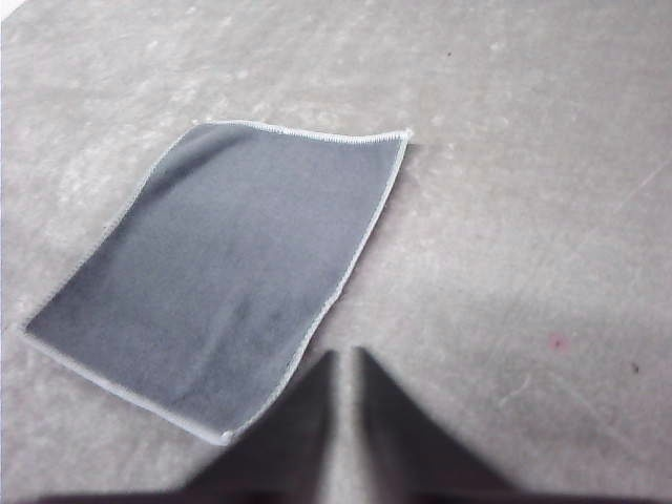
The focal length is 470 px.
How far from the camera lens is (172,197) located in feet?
1.362

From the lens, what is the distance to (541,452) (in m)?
0.233

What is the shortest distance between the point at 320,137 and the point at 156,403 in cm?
24.1

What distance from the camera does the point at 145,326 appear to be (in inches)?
13.52

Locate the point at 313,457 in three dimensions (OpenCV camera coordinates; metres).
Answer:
(-0.005, 0.034, 0.079)

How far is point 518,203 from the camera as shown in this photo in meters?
0.315

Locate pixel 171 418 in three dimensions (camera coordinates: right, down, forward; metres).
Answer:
(-0.109, 0.105, 0.299)

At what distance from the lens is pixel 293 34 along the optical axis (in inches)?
20.13

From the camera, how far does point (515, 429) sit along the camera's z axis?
24.1 cm

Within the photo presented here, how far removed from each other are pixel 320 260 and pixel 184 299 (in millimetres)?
105

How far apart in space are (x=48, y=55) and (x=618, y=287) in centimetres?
75.8

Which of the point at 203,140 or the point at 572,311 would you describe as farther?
the point at 203,140

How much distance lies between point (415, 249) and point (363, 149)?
10.9 cm

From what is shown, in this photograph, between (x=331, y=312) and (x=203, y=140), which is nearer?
(x=331, y=312)

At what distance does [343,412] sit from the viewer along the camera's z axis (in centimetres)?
27.1

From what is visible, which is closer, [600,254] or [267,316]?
[600,254]

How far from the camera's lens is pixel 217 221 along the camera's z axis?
1.262 ft

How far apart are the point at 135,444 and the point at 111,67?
48.2 centimetres

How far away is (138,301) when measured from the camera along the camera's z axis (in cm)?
35.8

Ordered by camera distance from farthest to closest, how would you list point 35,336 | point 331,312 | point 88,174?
point 88,174 > point 35,336 > point 331,312

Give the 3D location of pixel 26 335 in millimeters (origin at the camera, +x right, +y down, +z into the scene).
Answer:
(-247, 66, 370)

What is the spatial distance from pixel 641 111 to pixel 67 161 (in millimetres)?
523

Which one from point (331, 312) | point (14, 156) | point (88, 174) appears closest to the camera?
point (331, 312)
